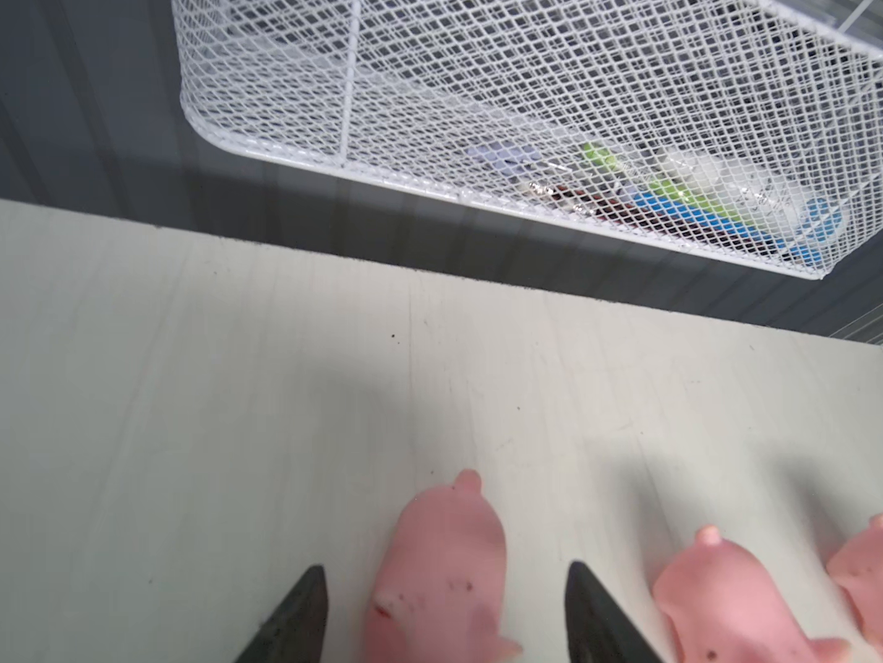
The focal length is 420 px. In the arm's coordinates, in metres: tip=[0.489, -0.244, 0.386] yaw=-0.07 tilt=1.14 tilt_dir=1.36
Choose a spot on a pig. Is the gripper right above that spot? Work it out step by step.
Pig: at (435, 641)
Spot straight below the gripper: (442, 591)
Gap right in the picture ≈ -0.002 m
Gap up in the picture ≈ -0.009 m
Picture right, in the arm's axes = (cos(yaw), sin(yaw)) = (cos(-0.07), sin(-0.07)) = (0.998, -0.070)
Picture up, in the arm's axes = (-sin(yaw), cos(yaw)) = (0.070, 0.998)
Move = gap right × picture right + gap up × picture up = -0.002 × (0.998, -0.070) + (-0.009) × (0.070, 0.998) = (-0.003, -0.009) m
Target = tip + move = (0.489, -0.244) + (-0.003, -0.009) = (0.486, -0.253) m
Distance to move = √((-0.003)² + (-0.009)²) = 0.009 m
Lined up (within 0.02 m)? 0.009 < 0.02, so yes
